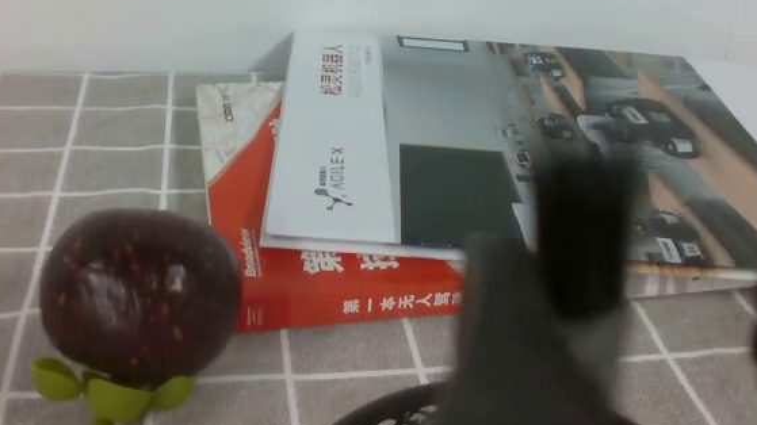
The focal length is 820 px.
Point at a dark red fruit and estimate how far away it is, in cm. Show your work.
Location: (138, 298)
Edges: (41, 314), (233, 329)
Size in the image = √((233 - 41)² + (329 - 314)²) = 193 px
Physical size ≈ 6.1 cm
Distance = focal length · physical size / size in the image = 820 · 6.1 / 193 = 25.9 cm
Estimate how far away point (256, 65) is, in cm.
49.3
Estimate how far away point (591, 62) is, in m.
0.502
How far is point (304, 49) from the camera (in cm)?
49.2
